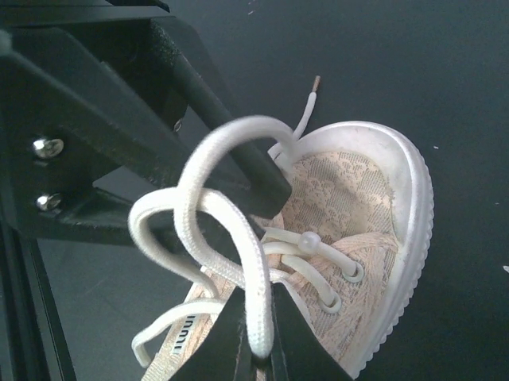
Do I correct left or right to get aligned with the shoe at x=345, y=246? right
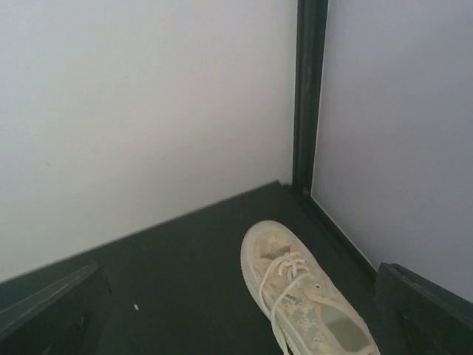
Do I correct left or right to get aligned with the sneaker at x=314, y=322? right
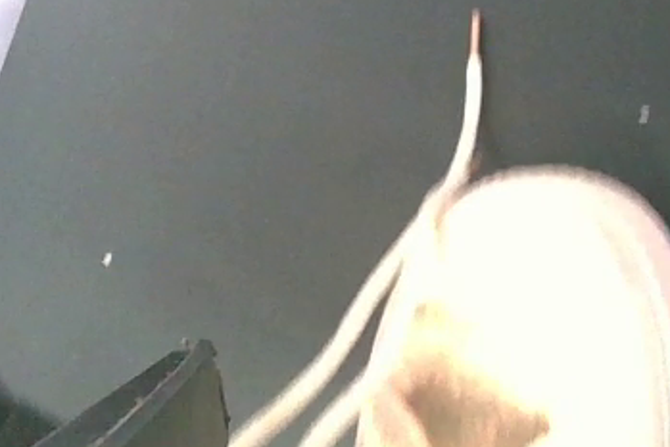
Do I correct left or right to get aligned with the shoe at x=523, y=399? right
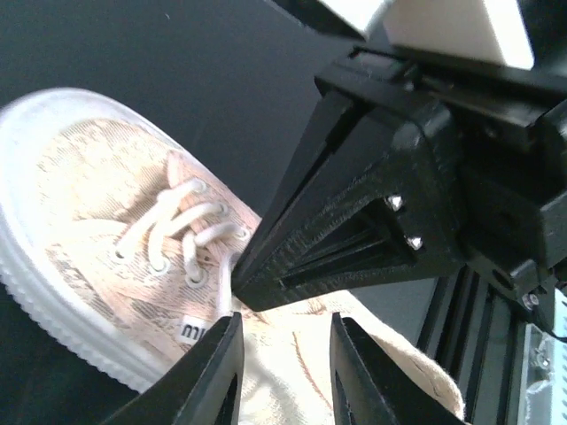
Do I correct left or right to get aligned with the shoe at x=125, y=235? left
